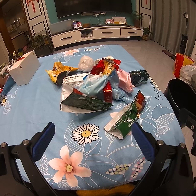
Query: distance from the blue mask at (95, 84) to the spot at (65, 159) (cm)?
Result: Approximately 20.7 cm
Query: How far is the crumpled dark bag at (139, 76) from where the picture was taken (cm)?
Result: Approximately 28.9 cm
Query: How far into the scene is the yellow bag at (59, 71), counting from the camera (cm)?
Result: Approximately 30.7 cm
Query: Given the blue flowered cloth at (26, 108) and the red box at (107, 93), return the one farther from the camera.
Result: The blue flowered cloth
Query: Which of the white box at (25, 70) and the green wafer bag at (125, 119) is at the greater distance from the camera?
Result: The white box
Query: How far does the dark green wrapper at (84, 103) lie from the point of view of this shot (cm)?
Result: Approximately 20.4 cm
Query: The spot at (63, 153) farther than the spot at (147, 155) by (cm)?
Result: Approximately 13.0 cm
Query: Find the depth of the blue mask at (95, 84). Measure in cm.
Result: Approximately 23.1 cm
